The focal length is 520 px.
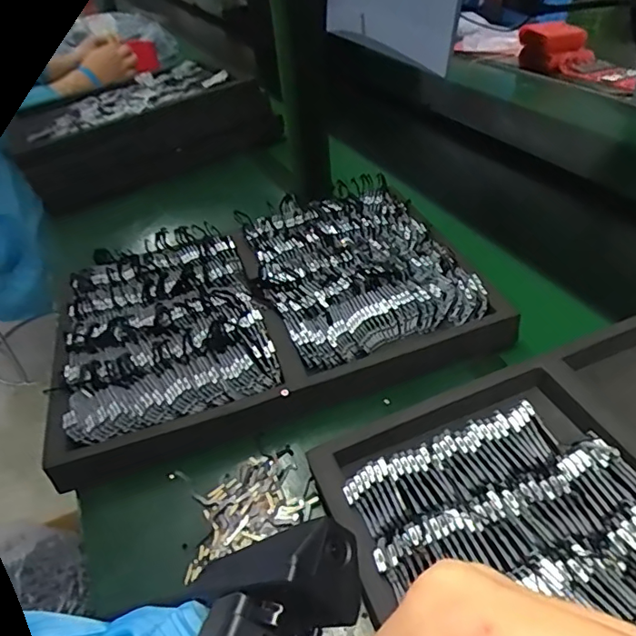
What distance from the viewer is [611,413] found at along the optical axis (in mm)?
401

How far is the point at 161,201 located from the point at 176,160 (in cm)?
9.3

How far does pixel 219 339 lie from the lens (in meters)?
0.504

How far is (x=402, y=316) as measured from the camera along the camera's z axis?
0.506 m

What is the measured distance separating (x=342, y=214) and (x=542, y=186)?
0.610 m

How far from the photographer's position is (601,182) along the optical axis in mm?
1035

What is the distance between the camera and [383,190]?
0.687m

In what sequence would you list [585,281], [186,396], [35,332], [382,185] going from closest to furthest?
[186,396], [382,185], [585,281], [35,332]

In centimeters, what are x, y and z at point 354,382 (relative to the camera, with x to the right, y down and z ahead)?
(3.3, 5.7, 46.7)

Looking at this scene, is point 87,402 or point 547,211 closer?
point 87,402

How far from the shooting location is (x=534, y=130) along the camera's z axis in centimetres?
106.9

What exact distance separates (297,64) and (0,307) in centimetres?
101.9

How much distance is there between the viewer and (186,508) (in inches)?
16.54

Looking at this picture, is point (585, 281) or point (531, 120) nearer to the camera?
point (531, 120)

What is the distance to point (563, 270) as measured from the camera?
3.837 ft

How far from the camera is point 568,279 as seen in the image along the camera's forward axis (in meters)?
1.181

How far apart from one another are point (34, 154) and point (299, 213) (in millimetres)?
448

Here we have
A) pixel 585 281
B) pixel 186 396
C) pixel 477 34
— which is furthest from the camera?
pixel 477 34

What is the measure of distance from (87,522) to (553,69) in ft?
4.094

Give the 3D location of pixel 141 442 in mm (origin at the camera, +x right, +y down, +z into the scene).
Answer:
(-146, 102, 430)

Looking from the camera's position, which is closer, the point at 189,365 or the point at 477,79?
the point at 189,365

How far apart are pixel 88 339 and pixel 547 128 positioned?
972 millimetres

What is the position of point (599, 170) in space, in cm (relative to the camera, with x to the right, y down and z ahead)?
(55.8, -29.3, 103.5)
